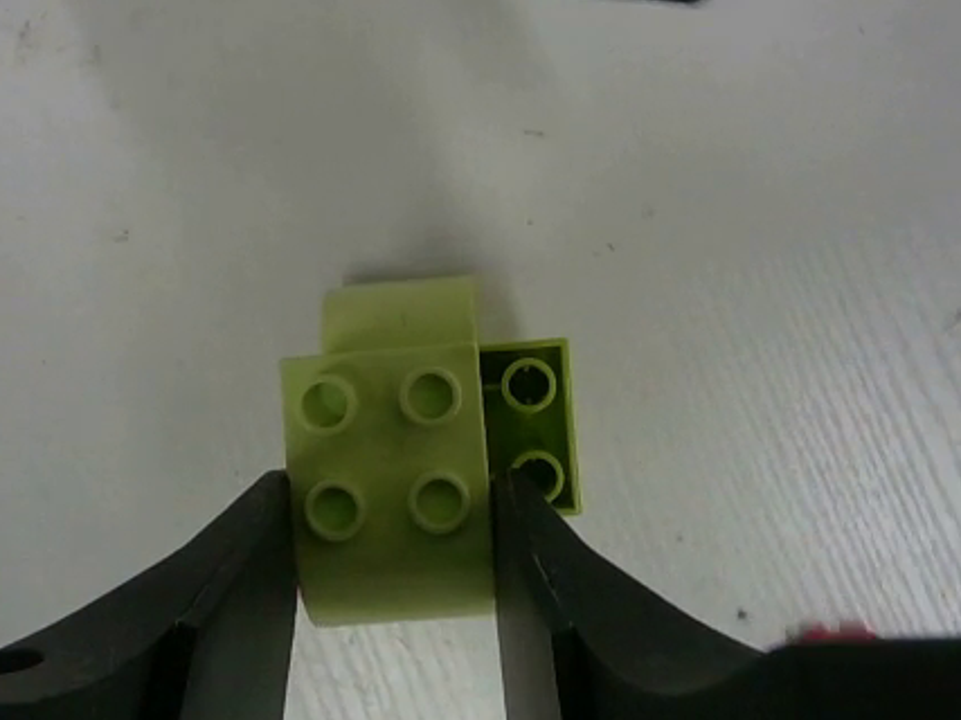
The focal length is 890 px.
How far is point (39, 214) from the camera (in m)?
0.22
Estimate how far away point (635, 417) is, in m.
0.19
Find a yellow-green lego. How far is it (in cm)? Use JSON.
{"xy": [383, 424], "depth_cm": 13.8}
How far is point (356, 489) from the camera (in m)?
0.14
